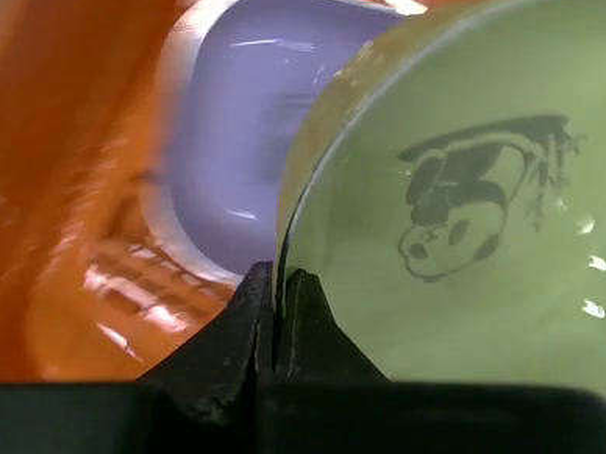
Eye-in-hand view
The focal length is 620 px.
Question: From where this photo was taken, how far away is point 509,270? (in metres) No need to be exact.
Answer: The camera sees point 509,270 at a depth of 0.20 m.

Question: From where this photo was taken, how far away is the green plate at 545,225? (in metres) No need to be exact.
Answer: The camera sees the green plate at 545,225 at a depth of 0.19 m.

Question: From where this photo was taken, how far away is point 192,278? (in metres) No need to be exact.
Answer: The camera sees point 192,278 at a depth of 0.37 m.

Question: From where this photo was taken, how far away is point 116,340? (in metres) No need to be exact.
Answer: The camera sees point 116,340 at a depth of 0.38 m.

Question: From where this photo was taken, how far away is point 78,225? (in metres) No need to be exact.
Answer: The camera sees point 78,225 at a depth of 0.36 m.

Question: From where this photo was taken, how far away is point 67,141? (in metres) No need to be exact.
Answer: The camera sees point 67,141 at a depth of 0.31 m.

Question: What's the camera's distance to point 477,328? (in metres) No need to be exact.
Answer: As far as I can tell, point 477,328 is 0.20 m from the camera.

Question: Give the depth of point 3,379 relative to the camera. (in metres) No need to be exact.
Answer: The distance between the lens and point 3,379 is 0.36 m.

